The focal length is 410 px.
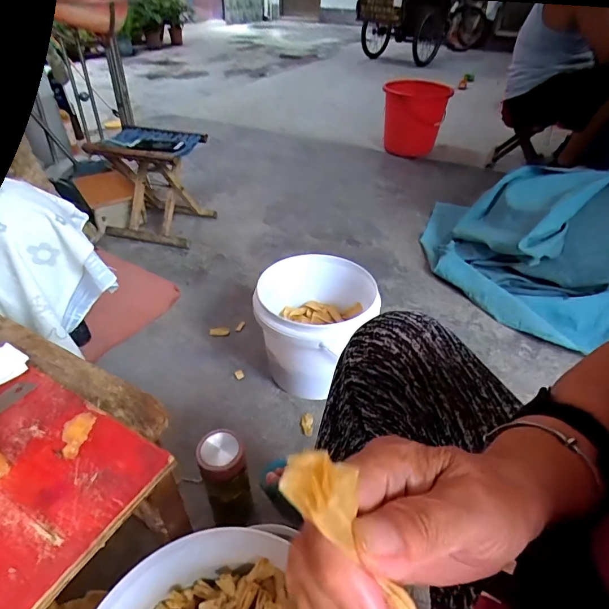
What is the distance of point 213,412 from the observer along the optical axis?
2.781 ft

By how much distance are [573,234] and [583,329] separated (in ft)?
0.868

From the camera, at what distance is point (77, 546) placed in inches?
9.93

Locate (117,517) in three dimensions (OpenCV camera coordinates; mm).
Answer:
(-121, 138, 267)

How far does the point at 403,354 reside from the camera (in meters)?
0.381

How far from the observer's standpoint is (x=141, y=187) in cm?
134.7

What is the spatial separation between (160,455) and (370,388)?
19.7cm

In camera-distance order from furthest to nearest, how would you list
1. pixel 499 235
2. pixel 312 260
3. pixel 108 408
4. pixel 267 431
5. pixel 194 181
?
pixel 194 181, pixel 499 235, pixel 312 260, pixel 267 431, pixel 108 408

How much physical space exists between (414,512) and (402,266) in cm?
120.6

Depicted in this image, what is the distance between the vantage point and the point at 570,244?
1135mm

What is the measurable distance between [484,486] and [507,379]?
924mm

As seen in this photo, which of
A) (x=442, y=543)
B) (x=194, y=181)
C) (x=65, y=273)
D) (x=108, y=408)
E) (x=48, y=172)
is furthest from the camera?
(x=194, y=181)

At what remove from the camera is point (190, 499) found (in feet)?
2.325

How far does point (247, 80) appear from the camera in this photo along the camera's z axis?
260.9cm

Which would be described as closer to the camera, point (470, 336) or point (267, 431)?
point (267, 431)

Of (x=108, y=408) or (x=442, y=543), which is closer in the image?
(x=442, y=543)

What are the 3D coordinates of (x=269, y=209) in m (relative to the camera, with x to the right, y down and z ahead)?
(-0.129, -0.347, 1.509)

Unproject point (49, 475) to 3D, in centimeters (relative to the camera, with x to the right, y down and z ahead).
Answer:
(-17.6, 11.9, 28.5)

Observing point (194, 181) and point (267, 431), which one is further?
point (194, 181)

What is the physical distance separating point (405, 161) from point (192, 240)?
121.5cm

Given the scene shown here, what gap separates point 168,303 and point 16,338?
0.777m

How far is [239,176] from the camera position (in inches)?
66.44

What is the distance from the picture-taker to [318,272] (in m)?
0.976
